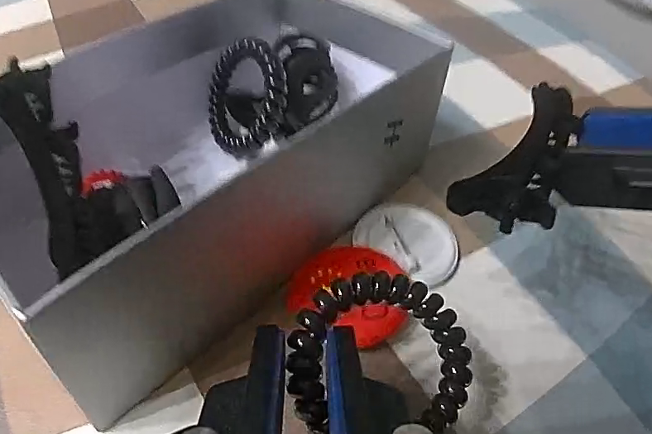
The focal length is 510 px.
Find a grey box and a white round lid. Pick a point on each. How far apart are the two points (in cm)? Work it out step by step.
Grey box: pixel (121, 325), depth ≈ 12.0 cm
White round lid: pixel (410, 236), depth ≈ 20.0 cm
Difference across the image ≈ 9.1 cm
Depth difference = 20.0 - 12.0 = 8.0 cm
Distance = √(difference across the image² + depth difference²) = √(9.1² + 8.0²) = 12.1 cm
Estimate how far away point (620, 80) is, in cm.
33.7
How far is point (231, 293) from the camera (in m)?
0.154
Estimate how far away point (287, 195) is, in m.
0.149
